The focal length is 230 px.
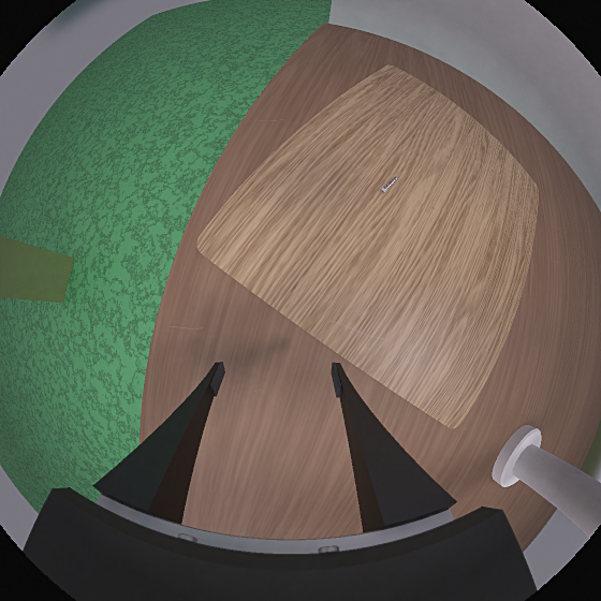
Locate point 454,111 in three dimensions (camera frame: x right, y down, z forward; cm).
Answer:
(21.5, -26.4, 19.7)

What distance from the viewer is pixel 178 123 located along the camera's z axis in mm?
1029

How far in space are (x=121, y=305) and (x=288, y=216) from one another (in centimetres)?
119.9

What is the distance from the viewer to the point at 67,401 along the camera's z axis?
35.19 inches

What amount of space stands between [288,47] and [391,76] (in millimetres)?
2026

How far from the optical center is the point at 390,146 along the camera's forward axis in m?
0.19

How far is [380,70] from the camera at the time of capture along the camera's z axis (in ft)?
0.65

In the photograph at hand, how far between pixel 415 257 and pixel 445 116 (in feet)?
0.74

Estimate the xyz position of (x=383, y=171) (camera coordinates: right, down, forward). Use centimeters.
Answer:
(7.7, -12.0, 18.4)

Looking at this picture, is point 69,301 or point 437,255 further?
point 69,301

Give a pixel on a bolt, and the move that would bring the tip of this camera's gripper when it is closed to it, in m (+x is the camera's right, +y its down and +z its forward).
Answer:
(384, 189), offset (0.086, -0.134, 0.049)

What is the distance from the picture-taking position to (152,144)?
1.02 meters

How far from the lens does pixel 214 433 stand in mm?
167

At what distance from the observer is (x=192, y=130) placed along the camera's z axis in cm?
102.7

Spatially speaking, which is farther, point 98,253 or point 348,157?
point 98,253

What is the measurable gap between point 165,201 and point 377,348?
1.25m

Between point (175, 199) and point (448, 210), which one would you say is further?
point (175, 199)

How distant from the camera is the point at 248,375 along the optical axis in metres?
0.17
